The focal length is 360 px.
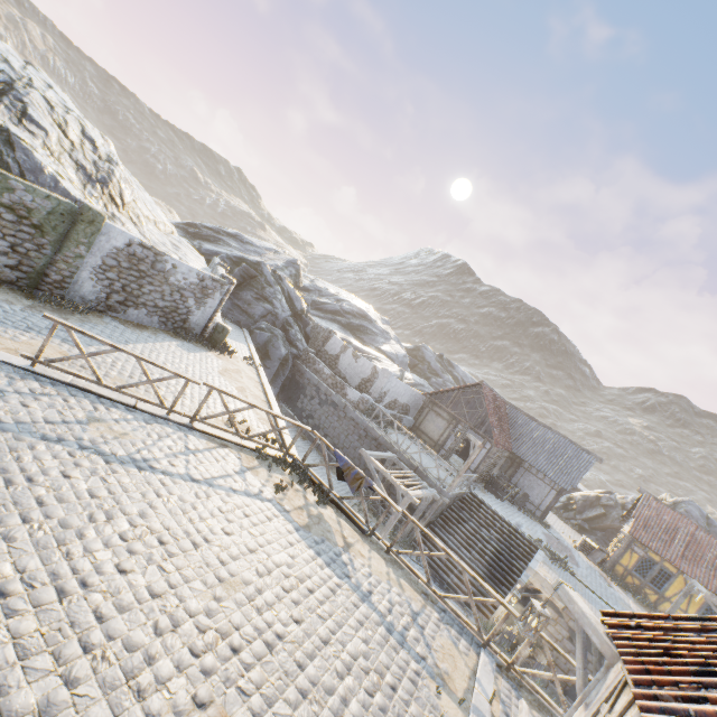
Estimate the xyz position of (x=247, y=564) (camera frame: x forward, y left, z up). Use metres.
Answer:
(6.43, 2.00, -3.69)

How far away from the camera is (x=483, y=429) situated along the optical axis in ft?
77.4

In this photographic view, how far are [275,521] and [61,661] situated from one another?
4414 millimetres

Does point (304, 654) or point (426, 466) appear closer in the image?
point (304, 654)

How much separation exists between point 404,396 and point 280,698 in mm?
21090

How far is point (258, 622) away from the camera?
554 cm

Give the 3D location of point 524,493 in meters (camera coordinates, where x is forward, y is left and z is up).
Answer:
(25.84, -11.99, -9.73)

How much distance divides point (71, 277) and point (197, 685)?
39.4ft

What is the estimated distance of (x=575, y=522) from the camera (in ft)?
103

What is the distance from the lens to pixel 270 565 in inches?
265

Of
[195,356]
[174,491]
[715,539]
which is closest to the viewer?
[174,491]

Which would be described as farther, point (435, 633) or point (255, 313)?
point (255, 313)

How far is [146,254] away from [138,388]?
5.84 metres

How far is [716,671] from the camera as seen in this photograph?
4039 mm

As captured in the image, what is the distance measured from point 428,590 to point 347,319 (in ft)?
98.1

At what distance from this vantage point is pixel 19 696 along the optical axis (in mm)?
3393

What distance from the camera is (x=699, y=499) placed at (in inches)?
2916

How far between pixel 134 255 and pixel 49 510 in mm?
10054

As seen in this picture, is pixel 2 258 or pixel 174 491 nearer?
pixel 174 491

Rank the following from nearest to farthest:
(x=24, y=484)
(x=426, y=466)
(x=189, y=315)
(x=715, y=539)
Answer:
1. (x=24, y=484)
2. (x=189, y=315)
3. (x=426, y=466)
4. (x=715, y=539)

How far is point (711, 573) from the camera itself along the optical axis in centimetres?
2097

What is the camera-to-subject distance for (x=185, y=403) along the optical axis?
410 inches

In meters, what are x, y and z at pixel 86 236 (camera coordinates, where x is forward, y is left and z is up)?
(11.13, 8.44, 3.77)
